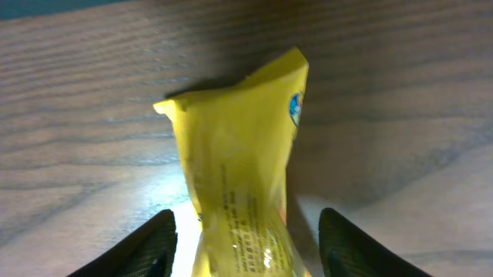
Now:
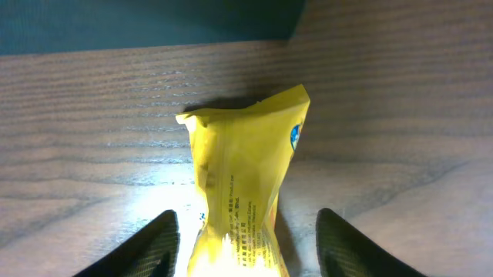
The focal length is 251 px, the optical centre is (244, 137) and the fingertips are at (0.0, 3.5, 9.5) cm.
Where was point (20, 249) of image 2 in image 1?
[23, 246]
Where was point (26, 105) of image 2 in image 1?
[13, 81]
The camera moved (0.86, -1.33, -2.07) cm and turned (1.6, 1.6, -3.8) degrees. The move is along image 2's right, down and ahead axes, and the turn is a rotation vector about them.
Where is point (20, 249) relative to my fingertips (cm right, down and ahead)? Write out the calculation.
Match in image 1: (23, 246)
Lens distortion: small
Corrected for the turn = (23, 246) rotated by (-1.6, -1.6, 3.8) degrees = (0, 242)
Shift in x = 0 − 20 = -20 px
Pixels from centre = 0 − 244 = -244 px
Depth = (focal length × move right − pixels from centre × move ahead) / shift = (251 × 0.86 − (-244) × (-2.07)) / (-20) = (215.86 − 505.08) / (-20) = -289.22 / (-20) = 14.5 cm
Right of the camera ≈ -13.1 cm
Down from the camera ≈ 6.5 cm
Offset = (right, down, depth) − fingertips = (-13.1, 6.5, 14.5) − (0.0, 3.5, 9.5) = (-13.1, 3.0, 5.0) cm
Would the fingertips close on that exact spot? no
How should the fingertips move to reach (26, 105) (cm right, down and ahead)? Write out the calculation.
Match in image 1: (13, 81)
Lens distortion: small
Corrected for the turn = (13, 81) rotated by (-1.6, -1.6, 3.8) degrees = (5, 71)
Shift in y = 71 − 105 = -34 px
Pixels from centre = 71 − 137 = -66 px
Depth = (focal length × move down − pixels from centre × move ahead) / shift = (251 × (-1.33) − (-66) × (-2.07)) / (-34) = (-333.83 − 136.62) / (-34) = -470.45 / (-34) = 13.8 cm
Right of the camera = (x − centre x) × depth / focal length = (26 − 244) × 13.8 / 251 = -12.0 cm
Down from the camera = (y − centre y) × depth / focal length = (105 − 137) × 13.8 / 251 = -1.8 cm
Offset = (right, down, depth) − fingertips = (-12.0, -1.8, 13.8) − (0.0, 3.5, 9.5) = (-12.0, -5.3, 4.3) cm
Would the fingertips close on that exact spot? no
